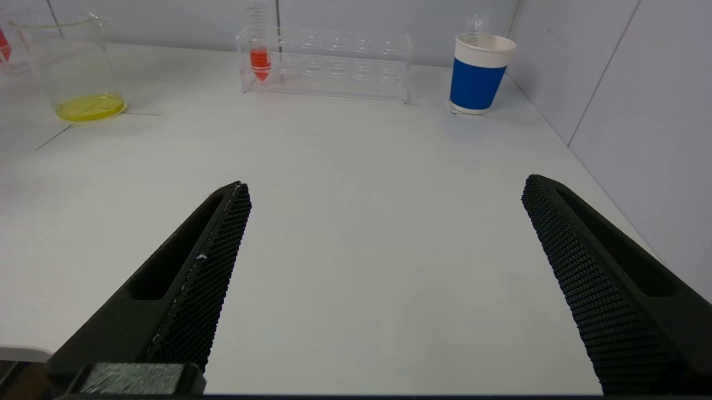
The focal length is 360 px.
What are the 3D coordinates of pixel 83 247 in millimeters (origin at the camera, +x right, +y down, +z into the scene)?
(-211, 33, 274)

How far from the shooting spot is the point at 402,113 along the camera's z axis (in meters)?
0.491

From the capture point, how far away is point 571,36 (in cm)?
45.4

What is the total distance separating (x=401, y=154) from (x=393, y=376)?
0.253 meters

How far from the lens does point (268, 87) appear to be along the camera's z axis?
1.717 feet

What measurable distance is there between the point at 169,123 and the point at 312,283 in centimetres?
30.2

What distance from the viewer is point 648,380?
2.74 inches

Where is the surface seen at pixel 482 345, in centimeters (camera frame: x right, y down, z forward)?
(7.9, 9.0, 23.1)

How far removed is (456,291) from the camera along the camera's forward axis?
0.264 meters

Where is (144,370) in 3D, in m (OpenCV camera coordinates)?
(-0.036, 0.028, 0.061)

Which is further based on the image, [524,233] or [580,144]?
[580,144]

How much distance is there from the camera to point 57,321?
226 mm

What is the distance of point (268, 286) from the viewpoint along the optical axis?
10.14 inches

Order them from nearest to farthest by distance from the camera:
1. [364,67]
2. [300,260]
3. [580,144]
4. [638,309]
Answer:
[638,309] < [300,260] < [580,144] < [364,67]

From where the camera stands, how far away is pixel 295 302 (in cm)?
24.9

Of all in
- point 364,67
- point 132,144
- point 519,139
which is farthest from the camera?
point 364,67

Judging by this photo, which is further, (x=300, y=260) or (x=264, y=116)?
(x=264, y=116)

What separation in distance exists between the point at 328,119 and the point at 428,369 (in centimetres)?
33.2

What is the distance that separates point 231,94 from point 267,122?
0.335ft

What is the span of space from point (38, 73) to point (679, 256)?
64.1cm

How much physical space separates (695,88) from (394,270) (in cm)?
27.5

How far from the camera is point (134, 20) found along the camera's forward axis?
2.084ft

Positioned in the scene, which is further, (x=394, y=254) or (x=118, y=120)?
(x=118, y=120)
